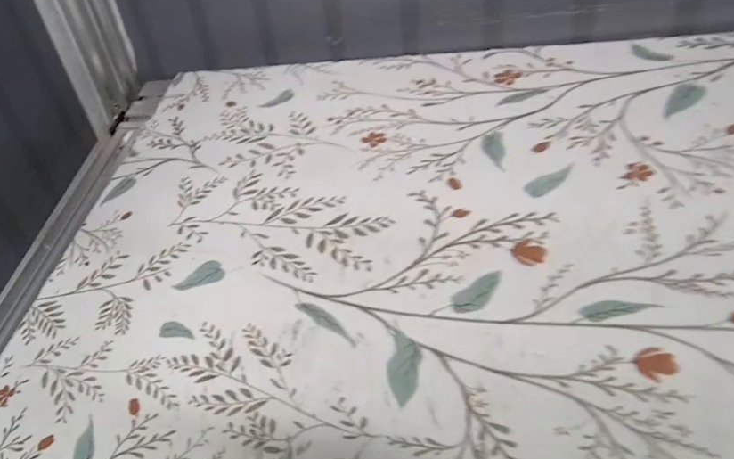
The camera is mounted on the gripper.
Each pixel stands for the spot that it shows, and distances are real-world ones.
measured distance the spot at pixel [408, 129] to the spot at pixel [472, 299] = 137 millimeters.
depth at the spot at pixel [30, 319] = 334 millimeters.
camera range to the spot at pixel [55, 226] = 424 millimeters.
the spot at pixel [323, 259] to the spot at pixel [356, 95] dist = 148 millimeters.
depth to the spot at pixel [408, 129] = 417 millimeters.
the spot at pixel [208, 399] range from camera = 287 millimeters.
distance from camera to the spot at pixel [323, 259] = 346 millimeters.
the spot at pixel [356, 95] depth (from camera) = 451 millimeters.
